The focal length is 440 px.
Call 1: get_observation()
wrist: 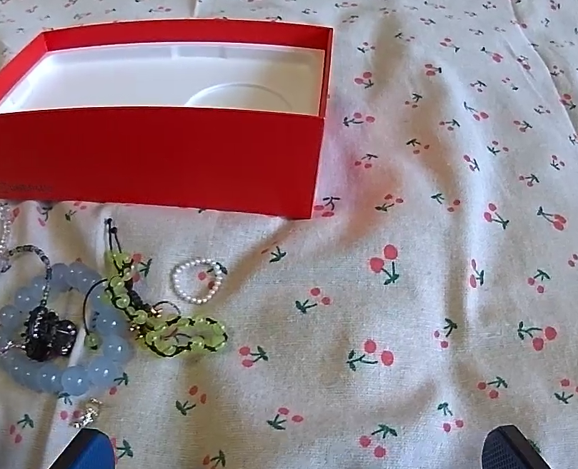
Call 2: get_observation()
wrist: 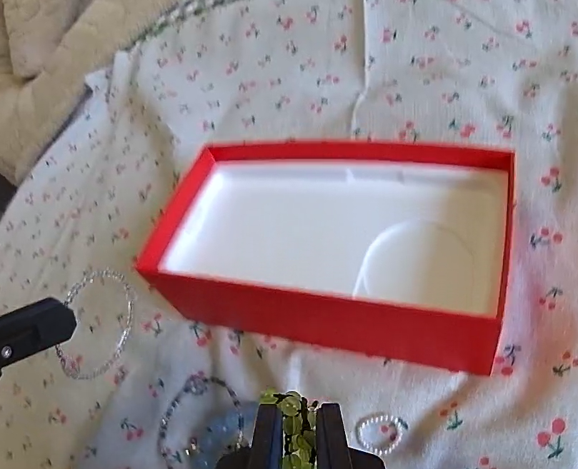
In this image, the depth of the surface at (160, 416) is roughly 23 cm.
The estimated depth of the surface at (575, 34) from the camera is 27 cm.
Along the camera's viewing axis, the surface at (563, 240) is 20 cm out.
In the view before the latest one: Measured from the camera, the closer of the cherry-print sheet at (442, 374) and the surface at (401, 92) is the cherry-print sheet at (442, 374).
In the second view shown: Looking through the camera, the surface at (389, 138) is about 29 cm away.
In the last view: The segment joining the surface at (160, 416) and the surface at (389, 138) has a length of 23 cm.
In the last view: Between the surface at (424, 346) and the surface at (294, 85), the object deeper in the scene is the surface at (294, 85).
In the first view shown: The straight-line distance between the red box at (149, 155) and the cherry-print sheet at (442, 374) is 15 cm.
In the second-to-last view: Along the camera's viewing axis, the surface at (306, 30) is 22 cm out.
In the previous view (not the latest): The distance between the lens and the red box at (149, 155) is 18 cm.
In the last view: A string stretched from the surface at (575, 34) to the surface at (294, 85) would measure 24 cm.
